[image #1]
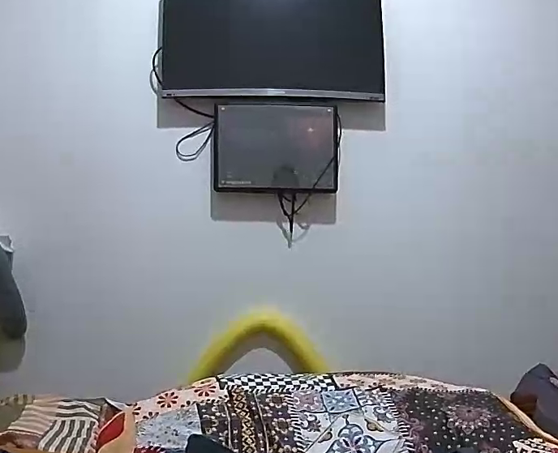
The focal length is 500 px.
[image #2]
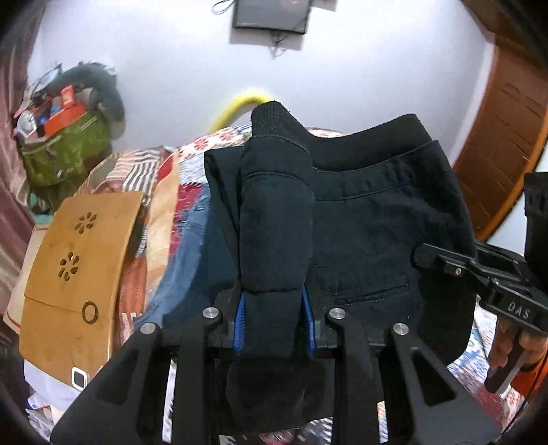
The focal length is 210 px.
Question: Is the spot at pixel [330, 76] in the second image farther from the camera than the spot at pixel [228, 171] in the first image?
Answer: No.

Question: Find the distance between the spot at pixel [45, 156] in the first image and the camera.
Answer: 5.1 ft.

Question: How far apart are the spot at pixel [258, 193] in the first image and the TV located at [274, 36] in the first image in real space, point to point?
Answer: 1.7 ft.

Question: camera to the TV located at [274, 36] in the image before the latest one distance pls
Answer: 5.0 ft.

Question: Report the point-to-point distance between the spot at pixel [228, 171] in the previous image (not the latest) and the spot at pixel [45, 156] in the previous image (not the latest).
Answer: 2.1 ft.

